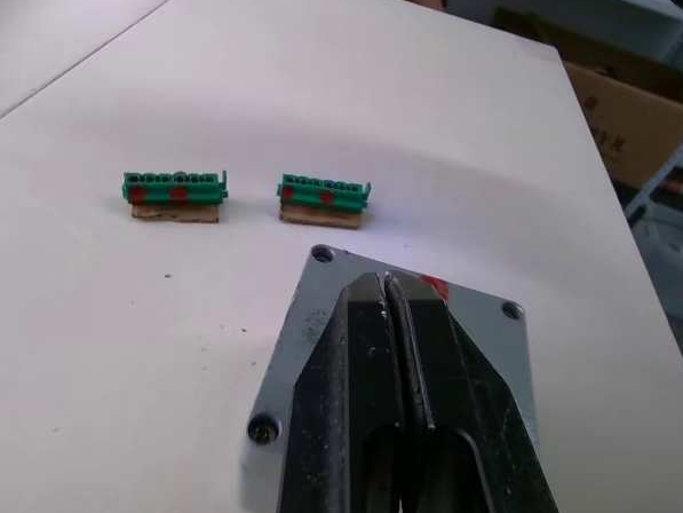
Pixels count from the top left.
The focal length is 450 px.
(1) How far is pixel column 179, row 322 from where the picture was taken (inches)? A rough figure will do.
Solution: 7 in
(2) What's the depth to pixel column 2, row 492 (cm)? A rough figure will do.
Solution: 14 cm
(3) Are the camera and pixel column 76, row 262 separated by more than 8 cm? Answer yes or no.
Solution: yes
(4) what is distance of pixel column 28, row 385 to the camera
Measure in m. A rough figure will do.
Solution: 0.16 m
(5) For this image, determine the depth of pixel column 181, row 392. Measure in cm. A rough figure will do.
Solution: 17 cm
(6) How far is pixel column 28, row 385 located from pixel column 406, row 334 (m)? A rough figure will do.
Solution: 0.15 m
